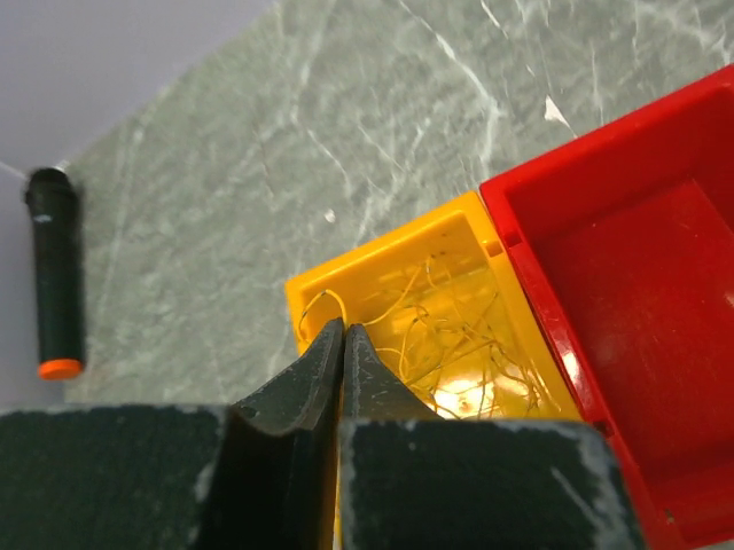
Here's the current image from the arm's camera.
the green-marbled worktop seen at [287, 139] camera range: 40 cm
further back: the red bin seen at [642, 288] or point [572, 414]: the red bin seen at [642, 288]
camera range to the yellow bin seen at [379, 245]: 24 cm
measured depth of point [367, 269]: 25 cm
point [375, 128] observed depth: 36 cm
point [615, 413] depth estimate: 24 cm
point [435, 78]-point [601, 518] closer to camera: point [601, 518]
point [189, 283] camera depth: 41 cm
